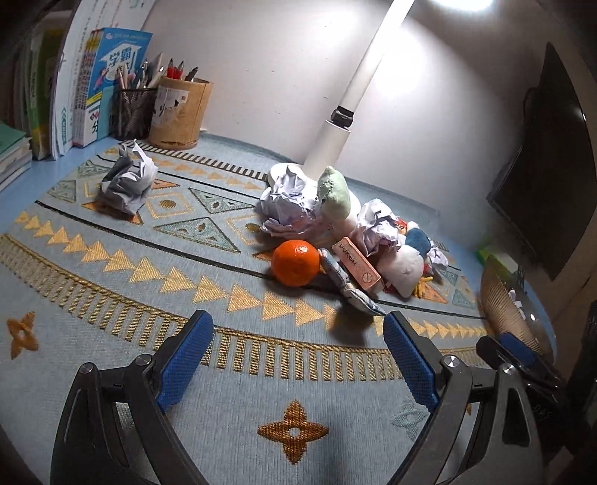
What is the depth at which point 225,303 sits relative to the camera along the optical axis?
16.2cm

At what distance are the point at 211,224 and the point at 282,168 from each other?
18.3cm

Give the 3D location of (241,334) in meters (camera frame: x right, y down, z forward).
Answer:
(-0.037, 0.059, 0.148)

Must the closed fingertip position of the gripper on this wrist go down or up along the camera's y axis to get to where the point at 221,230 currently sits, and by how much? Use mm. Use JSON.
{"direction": "up", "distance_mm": 53}

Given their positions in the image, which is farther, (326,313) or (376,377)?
(326,313)

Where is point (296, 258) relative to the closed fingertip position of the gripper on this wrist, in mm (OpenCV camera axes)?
(1, -27, 49)

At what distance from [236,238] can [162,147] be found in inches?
9.37

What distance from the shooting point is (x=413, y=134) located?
383mm

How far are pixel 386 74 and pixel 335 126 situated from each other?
0.173 metres

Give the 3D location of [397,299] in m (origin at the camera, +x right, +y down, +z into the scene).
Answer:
(0.118, 0.058, 0.243)

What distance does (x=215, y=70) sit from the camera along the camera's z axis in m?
0.303

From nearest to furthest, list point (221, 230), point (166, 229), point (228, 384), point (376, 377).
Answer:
1. point (228, 384)
2. point (376, 377)
3. point (166, 229)
4. point (221, 230)

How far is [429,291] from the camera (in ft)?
0.935

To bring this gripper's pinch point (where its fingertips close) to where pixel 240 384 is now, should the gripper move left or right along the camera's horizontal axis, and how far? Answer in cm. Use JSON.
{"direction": "left", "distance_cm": 3.4}

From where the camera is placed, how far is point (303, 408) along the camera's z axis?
12.2 cm

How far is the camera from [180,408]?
0.094 meters

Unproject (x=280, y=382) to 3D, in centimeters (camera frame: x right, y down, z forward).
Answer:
(-1.0, 8.7, 13.1)

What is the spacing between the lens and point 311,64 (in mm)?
306

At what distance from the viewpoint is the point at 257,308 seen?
17.0 centimetres

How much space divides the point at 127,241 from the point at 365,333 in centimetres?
22.6

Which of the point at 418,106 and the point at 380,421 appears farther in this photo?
the point at 418,106

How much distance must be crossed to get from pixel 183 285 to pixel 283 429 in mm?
122

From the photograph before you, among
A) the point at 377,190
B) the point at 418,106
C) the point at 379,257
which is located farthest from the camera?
the point at 377,190

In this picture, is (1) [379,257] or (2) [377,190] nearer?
(1) [379,257]

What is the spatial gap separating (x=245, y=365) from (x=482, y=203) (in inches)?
26.71

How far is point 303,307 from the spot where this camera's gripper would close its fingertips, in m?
0.059

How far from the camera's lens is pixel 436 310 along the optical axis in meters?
0.257
